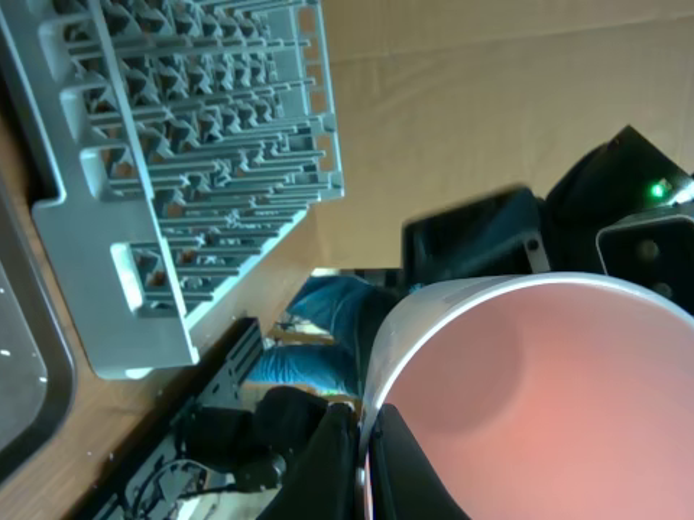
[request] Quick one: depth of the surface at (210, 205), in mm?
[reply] The camera is 517 mm from the surface at (210, 205).
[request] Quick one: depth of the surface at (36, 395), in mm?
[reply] The camera is 352 mm from the surface at (36, 395).
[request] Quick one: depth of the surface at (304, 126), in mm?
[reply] The camera is 745 mm from the surface at (304, 126).
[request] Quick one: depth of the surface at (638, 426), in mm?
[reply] The camera is 118 mm from the surface at (638, 426).
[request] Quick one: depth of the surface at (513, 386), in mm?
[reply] The camera is 143 mm from the surface at (513, 386).
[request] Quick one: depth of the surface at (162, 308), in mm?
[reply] The camera is 375 mm from the surface at (162, 308).
